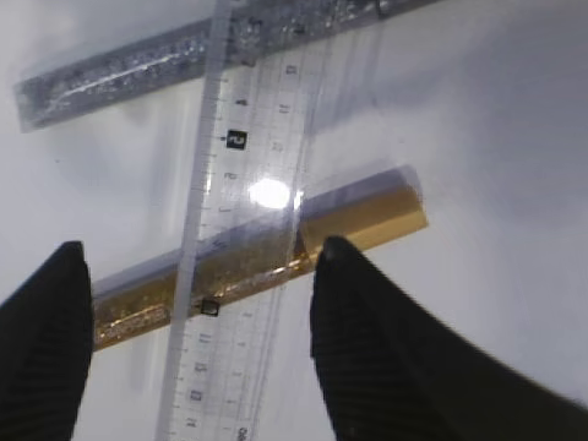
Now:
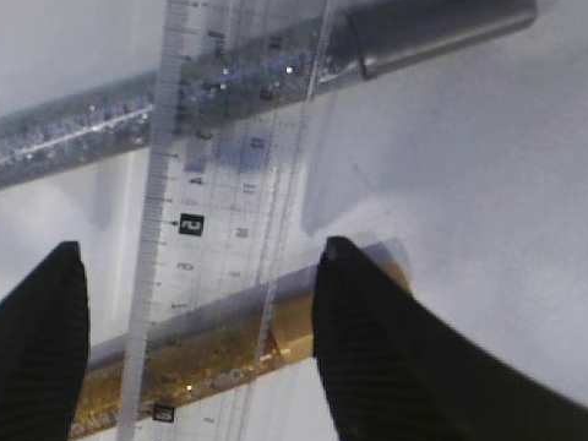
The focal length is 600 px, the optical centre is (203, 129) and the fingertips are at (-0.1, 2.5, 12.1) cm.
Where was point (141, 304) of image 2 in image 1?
[194, 208]
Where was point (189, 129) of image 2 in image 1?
[236, 58]
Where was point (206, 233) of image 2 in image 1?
[248, 147]
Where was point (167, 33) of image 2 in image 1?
out of view
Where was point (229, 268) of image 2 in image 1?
[267, 178]
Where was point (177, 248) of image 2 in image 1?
[224, 159]
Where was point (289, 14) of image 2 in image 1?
out of view
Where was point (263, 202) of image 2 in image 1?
[295, 121]
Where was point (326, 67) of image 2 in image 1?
[348, 8]
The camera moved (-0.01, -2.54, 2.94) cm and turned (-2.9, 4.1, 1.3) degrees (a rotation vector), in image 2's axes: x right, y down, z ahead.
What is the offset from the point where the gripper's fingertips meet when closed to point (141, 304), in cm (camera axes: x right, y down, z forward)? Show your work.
Match in image 1: (194, 208)
Lens distortion: small
Without the rotation = (194, 208) rotated by (2.9, -4.1, -1.3) degrees = (153, 178)
Shift in y = 178 - 304 = -126 px
Pixels from centre = 178 - 129 = 49 px
Depth = (focal length × move down - pixels from centre × move ahead) / shift = (600 × (-2.54) - 49 × 2.94) / (-126) = (-1524 - 144.06) / (-126) = -1668.06 / (-126) = 13.2 cm
Right of the camera = (x - centre x) × depth / focal length = (141 - 203) × 13.2 / 600 = -1.4 cm
Down from the camera = (y - centre y) × depth / focal length = (304 - 129) × 13.2 / 600 = 3.9 cm
Offset = (right, down, depth) - fingertips = (-1.4, 3.9, 13.2) - (-0.1, 2.5, 12.1) = (-1.3, 1.4, 1.1) cm
Between the fingers? maybe
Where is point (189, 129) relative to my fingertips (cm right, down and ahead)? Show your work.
Match in image 1: (236, 58)
Lens distortion: small
Without the rotation = (236, 58) rotated by (2.9, -4.1, -1.3) degrees = (191, 27)
Shift in y = 27 - 129 = -102 px
Pixels from centre = 27 - 129 = -102 px
Depth = (focal length × move down - pixels from centre × move ahead) / shift = (600 × (-2.54) - (-102) × 2.94) / (-102) = (-1524 - (-299.88)) / (-102) = -1224.12 / (-102) = 12.0 cm
Right of the camera = (x - centre x) × depth / focal length = (189 - 203) × 12.0 / 600 = -0.3 cm
Down from the camera = (y - centre y) × depth / focal length = (129 - 129) × 12.0 / 600 = 0.0 cm
Offset = (right, down, depth) - fingertips = (-0.3, 0.0, 12.0) - (-0.1, 2.5, 12.1) = (-0.2, -2.5, -0.1) cm
Between the fingers? no
